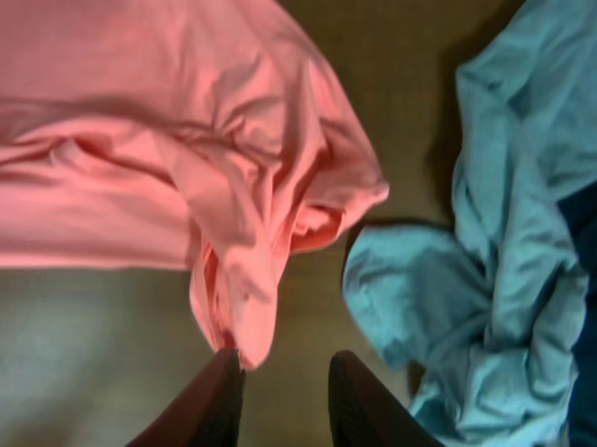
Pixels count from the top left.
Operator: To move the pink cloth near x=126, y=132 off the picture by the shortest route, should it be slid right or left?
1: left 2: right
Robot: 1
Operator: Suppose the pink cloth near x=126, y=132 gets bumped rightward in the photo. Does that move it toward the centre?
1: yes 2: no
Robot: 1
